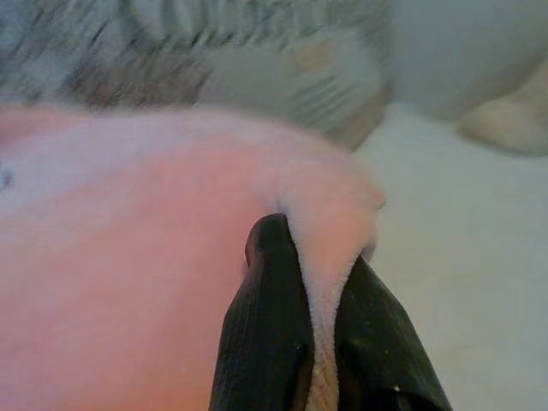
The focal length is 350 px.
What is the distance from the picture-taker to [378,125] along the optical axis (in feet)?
3.04

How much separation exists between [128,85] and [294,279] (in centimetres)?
32.8

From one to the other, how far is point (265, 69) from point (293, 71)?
85 millimetres

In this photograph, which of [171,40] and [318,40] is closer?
[171,40]

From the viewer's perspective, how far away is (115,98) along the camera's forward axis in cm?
32.2

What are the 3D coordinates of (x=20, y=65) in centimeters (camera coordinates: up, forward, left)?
(10.2, 25.8, 18.6)

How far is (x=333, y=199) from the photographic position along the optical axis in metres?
0.08

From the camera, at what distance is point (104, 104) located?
0.31 m

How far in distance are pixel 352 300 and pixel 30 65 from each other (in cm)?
30.7

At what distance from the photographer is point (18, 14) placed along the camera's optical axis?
9.98 inches

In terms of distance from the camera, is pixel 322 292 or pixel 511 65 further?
pixel 511 65

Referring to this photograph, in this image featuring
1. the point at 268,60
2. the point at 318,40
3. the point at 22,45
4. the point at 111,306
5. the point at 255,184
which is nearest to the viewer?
the point at 111,306

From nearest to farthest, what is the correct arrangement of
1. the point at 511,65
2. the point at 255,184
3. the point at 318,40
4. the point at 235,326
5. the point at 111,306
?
the point at 235,326 < the point at 111,306 < the point at 255,184 < the point at 318,40 < the point at 511,65

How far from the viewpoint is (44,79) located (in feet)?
0.89

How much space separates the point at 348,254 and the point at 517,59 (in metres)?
1.12

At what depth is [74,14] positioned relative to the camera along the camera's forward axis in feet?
0.93

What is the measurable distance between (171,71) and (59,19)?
113mm

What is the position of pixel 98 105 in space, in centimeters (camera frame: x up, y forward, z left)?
(8.7, 31.0, 15.5)

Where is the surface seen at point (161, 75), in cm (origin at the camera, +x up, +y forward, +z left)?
(13.2, 36.0, 11.5)

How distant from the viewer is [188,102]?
0.40 metres

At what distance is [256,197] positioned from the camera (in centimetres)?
10.7

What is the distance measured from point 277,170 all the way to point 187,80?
324 millimetres

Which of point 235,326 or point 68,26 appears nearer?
point 235,326
